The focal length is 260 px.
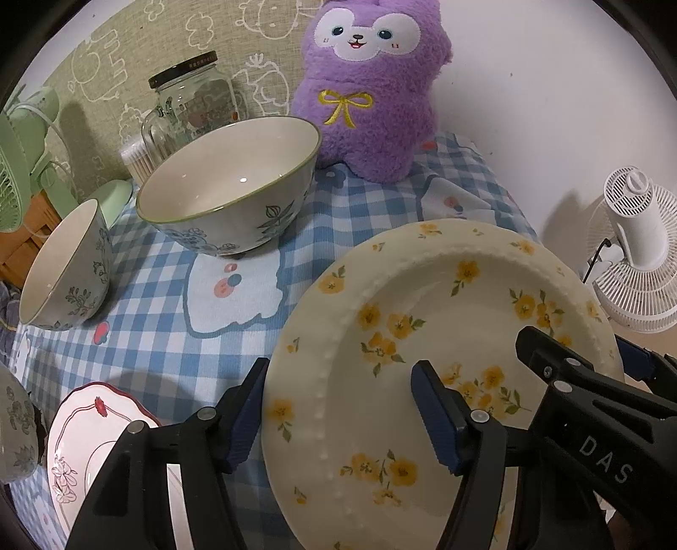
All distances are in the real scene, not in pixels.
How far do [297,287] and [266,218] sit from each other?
4.8 centimetres

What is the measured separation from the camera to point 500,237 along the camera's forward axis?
0.441 feet

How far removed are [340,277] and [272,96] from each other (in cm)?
26.7

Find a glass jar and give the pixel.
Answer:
(195, 105)

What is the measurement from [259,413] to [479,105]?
0.39m

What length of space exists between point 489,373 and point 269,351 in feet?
0.40

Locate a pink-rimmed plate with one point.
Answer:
(85,440)

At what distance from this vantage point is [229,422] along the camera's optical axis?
71 millimetres

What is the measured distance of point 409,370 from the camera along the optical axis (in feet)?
0.40

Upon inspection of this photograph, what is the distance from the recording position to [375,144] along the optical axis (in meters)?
0.18

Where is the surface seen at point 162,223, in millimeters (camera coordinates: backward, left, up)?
(-102, 87, 35)

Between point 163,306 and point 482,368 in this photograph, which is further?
point 163,306

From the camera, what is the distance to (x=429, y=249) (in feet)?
0.43

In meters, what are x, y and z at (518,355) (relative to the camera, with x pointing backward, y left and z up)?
(-0.112, -0.094, -0.032)

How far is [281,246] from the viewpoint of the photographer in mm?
179

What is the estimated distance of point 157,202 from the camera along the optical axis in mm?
132

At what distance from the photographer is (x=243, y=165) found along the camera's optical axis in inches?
6.78

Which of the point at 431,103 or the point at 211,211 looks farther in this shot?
the point at 431,103

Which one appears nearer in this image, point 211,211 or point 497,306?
point 211,211

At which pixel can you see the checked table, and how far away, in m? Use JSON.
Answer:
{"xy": [169, 346], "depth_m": 0.143}
